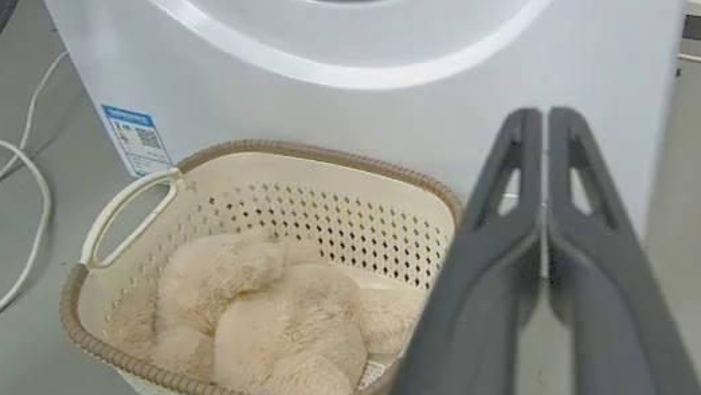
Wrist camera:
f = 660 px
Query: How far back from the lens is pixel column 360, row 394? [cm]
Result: ~49.4 centimetres
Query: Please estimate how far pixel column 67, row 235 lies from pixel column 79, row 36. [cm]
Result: ~25.8 centimetres
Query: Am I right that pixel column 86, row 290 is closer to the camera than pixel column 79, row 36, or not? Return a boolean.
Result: True
